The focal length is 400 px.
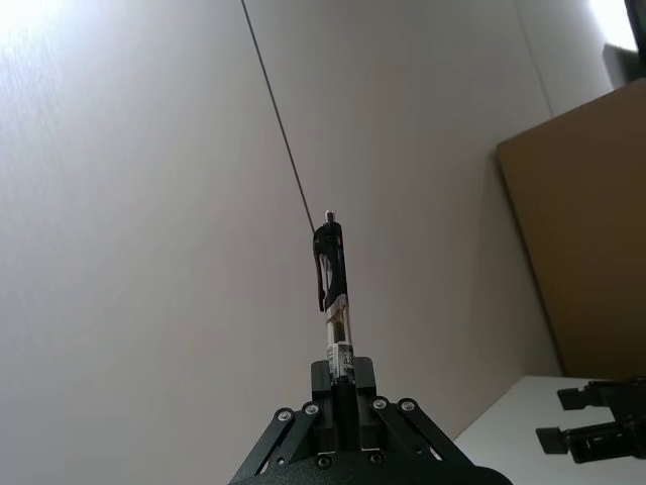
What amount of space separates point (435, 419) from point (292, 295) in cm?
34.4

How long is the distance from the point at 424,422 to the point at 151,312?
1.264ft

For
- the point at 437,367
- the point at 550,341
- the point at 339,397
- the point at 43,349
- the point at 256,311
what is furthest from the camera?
the point at 550,341

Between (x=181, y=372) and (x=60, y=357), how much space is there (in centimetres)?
12.2

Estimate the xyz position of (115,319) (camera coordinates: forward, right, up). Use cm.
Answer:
(42.8, -22.6, -9.0)

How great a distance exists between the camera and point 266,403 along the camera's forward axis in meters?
0.506

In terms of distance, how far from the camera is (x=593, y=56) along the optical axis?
1.386 meters

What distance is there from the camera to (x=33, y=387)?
0.378 metres

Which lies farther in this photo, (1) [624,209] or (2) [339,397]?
(1) [624,209]

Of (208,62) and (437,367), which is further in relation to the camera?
(437,367)

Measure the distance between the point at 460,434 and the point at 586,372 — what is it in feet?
1.396

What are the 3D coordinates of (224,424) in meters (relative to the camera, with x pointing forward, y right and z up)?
(0.472, -0.119, -0.225)

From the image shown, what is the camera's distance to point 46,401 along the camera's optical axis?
382 millimetres

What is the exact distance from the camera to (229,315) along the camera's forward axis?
0.499m

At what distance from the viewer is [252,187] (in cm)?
54.7

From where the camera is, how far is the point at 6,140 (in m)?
0.396

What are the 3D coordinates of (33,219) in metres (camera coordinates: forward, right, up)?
(0.399, -0.295, 0.017)

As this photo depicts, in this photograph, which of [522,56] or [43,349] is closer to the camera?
[43,349]

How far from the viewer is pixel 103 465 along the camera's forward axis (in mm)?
398

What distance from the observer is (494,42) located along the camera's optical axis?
99.9 cm

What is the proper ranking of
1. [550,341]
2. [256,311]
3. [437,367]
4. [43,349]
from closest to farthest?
[43,349], [256,311], [437,367], [550,341]

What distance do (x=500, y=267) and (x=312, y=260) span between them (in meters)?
0.482

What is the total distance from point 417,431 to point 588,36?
172.7 cm
